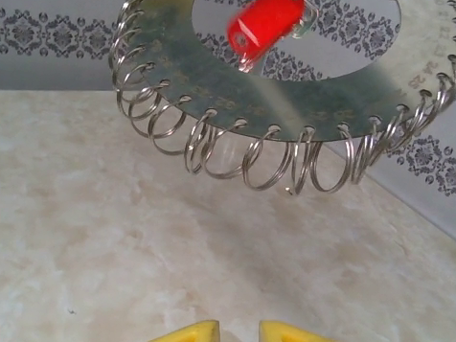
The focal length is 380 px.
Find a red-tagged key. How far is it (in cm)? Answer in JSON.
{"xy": [271, 17], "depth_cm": 19.0}
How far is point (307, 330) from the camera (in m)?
0.36
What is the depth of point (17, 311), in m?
0.29
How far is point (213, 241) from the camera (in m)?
0.42
